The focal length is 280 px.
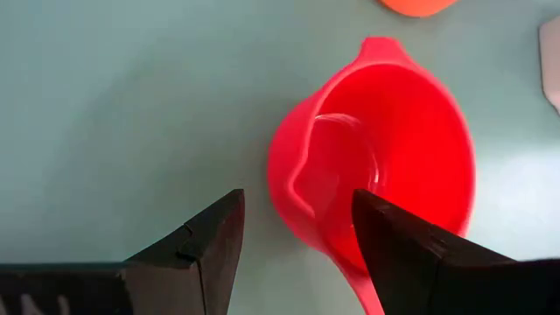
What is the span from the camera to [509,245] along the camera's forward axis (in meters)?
0.20

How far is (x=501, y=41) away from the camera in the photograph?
0.22 metres

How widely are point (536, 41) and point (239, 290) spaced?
0.30 meters

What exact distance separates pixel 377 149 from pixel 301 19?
0.08m

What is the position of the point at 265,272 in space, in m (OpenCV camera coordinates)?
(-0.006, 0.051, 0.128)

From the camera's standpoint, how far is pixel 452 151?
0.12m

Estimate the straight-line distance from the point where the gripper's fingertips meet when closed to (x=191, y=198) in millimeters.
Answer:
48

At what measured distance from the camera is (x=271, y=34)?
0.14 metres

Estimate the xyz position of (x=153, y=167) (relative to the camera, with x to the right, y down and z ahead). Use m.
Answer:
(-0.051, 0.004, 0.116)

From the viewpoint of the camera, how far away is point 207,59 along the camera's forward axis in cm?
13.0

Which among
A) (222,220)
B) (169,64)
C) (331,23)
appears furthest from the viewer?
(331,23)

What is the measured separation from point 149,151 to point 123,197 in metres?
0.02

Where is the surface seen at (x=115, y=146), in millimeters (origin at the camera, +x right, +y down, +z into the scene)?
(-64, -5, 111)

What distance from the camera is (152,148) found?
0.381ft

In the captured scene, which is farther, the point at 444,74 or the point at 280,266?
the point at 444,74

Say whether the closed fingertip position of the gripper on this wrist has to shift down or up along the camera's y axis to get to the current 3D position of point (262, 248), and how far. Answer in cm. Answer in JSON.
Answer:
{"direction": "down", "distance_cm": 2.2}

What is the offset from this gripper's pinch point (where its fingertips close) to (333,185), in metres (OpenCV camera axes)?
(0.016, -0.005, 0.031)

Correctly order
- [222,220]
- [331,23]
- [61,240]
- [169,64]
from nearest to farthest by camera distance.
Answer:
[222,220]
[61,240]
[169,64]
[331,23]

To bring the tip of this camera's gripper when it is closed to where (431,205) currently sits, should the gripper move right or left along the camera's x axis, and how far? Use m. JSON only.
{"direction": "right", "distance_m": 0.054}

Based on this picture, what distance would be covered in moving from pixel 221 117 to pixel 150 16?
53 mm

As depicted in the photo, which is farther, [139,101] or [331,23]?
[331,23]

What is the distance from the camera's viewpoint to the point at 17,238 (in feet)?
0.32

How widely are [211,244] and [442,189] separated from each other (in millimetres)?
100

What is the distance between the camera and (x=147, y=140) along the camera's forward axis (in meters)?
0.12

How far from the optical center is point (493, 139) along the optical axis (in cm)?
20.3

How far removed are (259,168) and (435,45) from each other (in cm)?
15.1

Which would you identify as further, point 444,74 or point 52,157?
point 444,74
